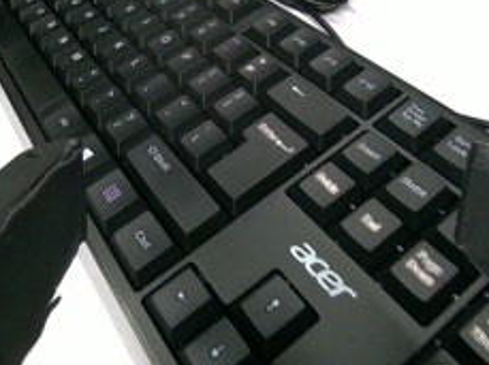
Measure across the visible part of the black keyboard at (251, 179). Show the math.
Real size ≈ 12.7 cm
Endpoints: (99, 262), (417, 91)
Size in pixels = √((417 - 99)² + (262 - 91)²) = 361 px
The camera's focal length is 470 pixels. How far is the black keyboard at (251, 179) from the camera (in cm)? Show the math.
Distance = focal length × real size / size in pixels = 470 × 12.7 / 361 = 16.5 cm
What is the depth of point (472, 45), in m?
0.204
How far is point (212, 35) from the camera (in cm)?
21.3
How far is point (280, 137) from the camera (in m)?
0.166
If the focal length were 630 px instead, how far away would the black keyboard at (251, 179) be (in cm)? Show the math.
Distance = focal length × real size / size in pixels = 630 × 12.7 / 361 = 22.2 cm
